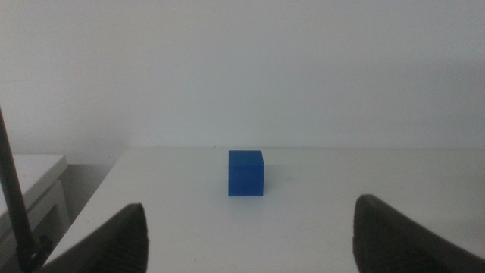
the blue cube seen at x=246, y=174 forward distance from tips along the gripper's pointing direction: 32.5cm
